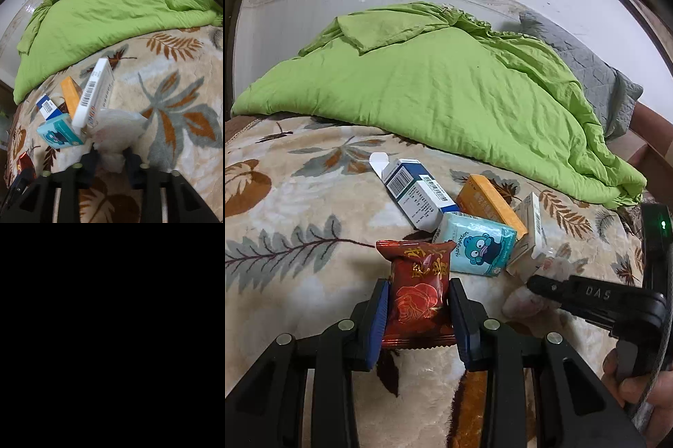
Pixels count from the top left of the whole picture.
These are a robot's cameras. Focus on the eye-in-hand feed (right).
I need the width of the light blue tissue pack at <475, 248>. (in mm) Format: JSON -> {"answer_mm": 55}
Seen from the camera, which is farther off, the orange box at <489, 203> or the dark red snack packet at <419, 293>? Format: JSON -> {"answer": "orange box"}
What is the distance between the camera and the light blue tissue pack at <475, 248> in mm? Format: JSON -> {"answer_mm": 185}
